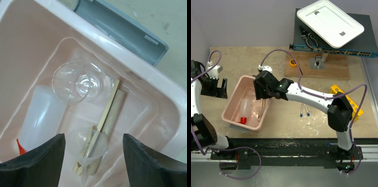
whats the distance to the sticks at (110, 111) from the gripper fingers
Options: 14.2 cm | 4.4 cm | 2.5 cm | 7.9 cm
14.2 cm
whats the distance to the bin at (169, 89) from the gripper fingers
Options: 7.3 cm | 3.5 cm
7.3 cm
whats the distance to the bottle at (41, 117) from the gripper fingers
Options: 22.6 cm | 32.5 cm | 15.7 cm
15.7 cm
